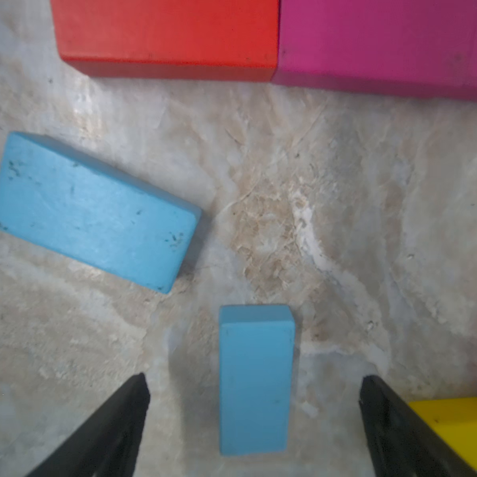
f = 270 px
(1) depth from camera for the tilted blue block at pixel 92,210
1. 8.3 centimetres
2. 18.7 centimetres
3. 12.5 centimetres
4. 5.6 centimetres
Solution: 1
(2) Next: overall length of the small blue block at pixel 255,380.
1. 3.1 centimetres
2. 1.6 centimetres
3. 0.8 centimetres
4. 6.1 centimetres
Solution: 4
(3) Any idea how wide the small blue block at pixel 255,380 is?
1. 5.7 centimetres
2. 2.9 centimetres
Solution: 2
(4) How far does the small blue block at pixel 255,380 lie from the point of view of this shot?
1. 10.6 centimetres
2. 7.3 centimetres
Solution: 1
